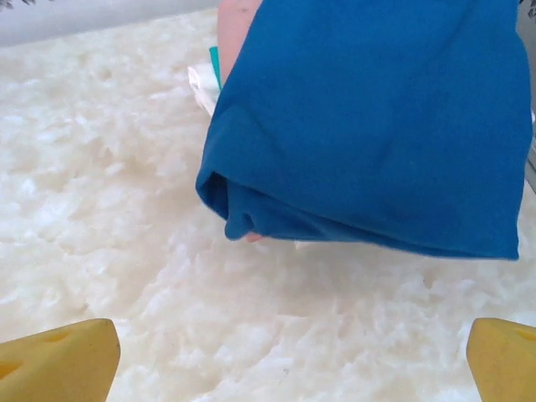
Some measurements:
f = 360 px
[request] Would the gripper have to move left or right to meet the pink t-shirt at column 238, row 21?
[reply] Left.
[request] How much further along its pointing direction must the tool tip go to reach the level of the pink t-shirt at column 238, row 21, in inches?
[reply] Approx. 10.6 inches.
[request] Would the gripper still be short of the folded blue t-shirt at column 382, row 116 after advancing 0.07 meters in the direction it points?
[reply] Yes.
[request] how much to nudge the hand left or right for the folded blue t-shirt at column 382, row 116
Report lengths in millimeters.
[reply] 59 millimeters to the right.
